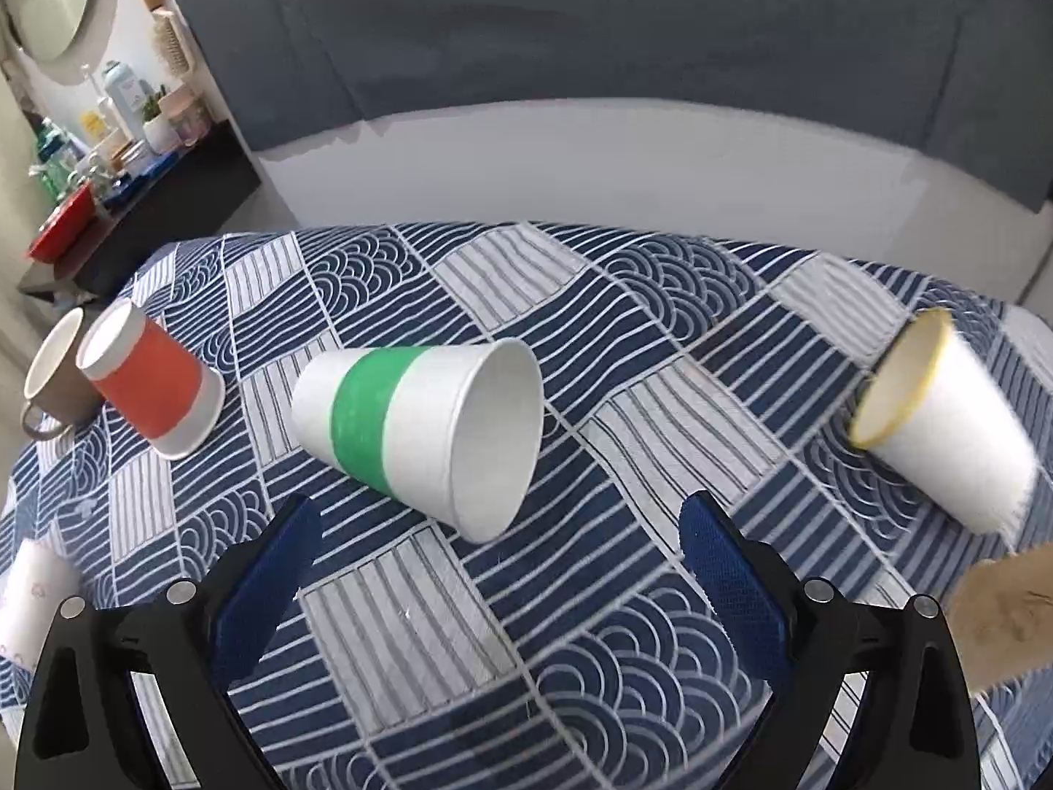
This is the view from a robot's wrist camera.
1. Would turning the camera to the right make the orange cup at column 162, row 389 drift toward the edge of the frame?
yes
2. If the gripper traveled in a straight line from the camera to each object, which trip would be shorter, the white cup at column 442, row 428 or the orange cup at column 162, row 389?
the white cup
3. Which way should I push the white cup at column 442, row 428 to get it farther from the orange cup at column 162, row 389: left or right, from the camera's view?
right
